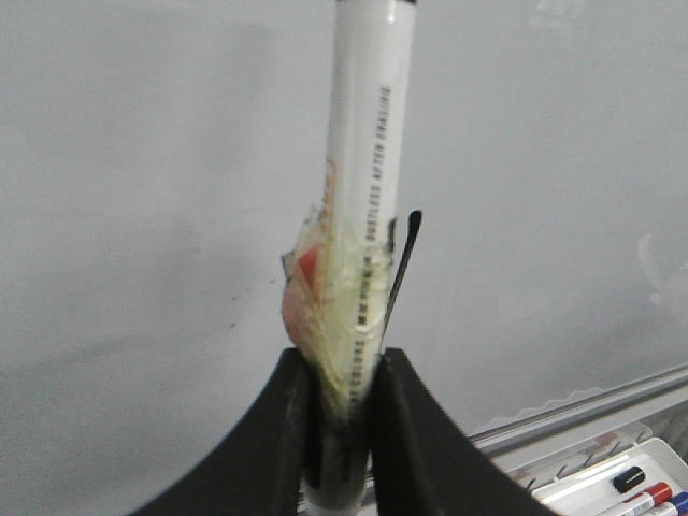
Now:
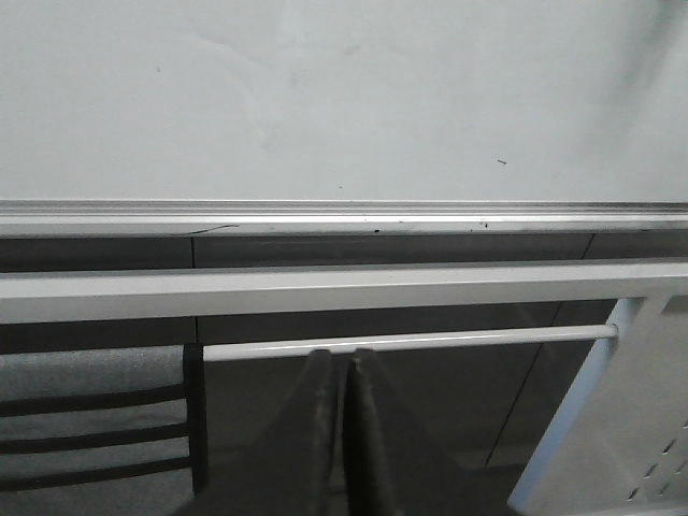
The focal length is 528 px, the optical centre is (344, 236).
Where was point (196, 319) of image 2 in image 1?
out of view
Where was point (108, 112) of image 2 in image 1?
out of view
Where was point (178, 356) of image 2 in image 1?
out of view
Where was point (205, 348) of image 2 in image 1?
out of view
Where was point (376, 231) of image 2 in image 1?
out of view
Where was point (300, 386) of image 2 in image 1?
on the gripper
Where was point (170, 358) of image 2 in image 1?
out of view
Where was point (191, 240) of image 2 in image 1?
out of view
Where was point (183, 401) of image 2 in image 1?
out of view
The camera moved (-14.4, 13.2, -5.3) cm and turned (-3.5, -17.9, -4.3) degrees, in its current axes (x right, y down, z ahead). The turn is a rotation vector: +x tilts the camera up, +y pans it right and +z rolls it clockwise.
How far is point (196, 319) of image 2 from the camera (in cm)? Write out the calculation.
Match in image 1: out of view, so can't triangulate
Depth by eye ≈ 31.1 cm
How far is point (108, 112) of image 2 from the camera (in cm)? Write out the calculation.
Match in image 1: out of view, so can't triangulate
Depth by eye ≈ 22.5 cm
